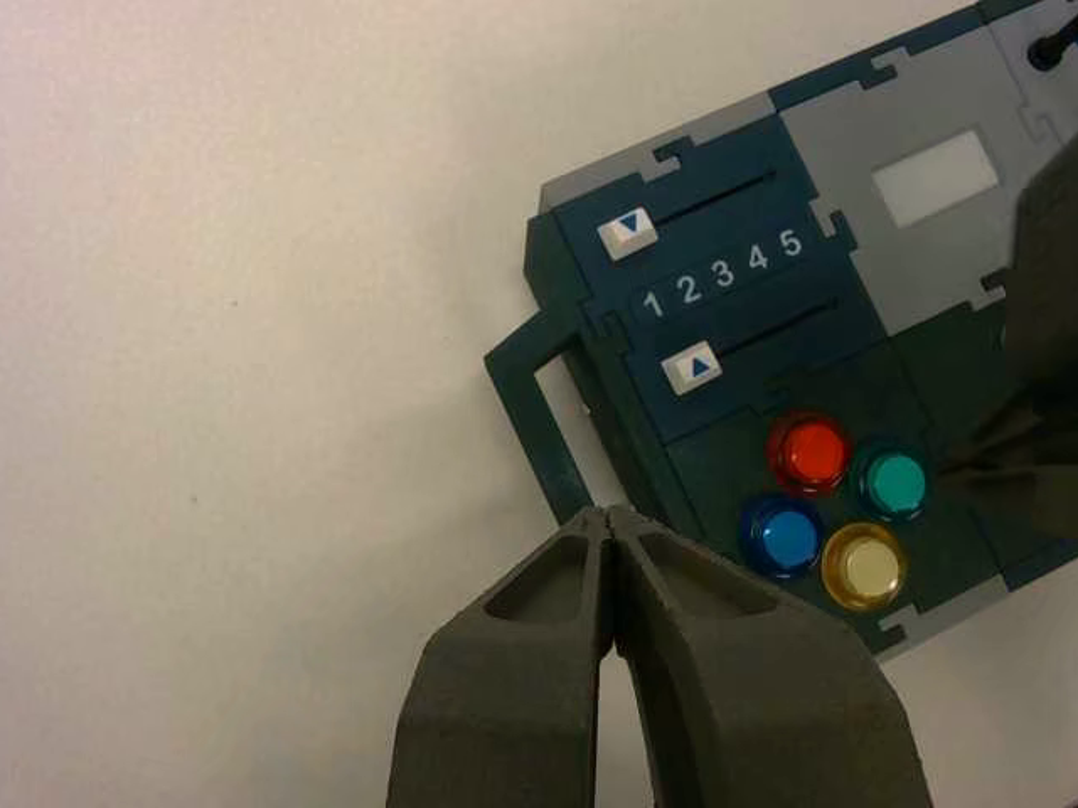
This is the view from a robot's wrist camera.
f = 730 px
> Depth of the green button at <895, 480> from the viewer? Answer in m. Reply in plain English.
Roughly 0.270 m from the viewpoint.
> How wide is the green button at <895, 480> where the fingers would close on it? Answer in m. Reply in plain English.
Something like 0.023 m.
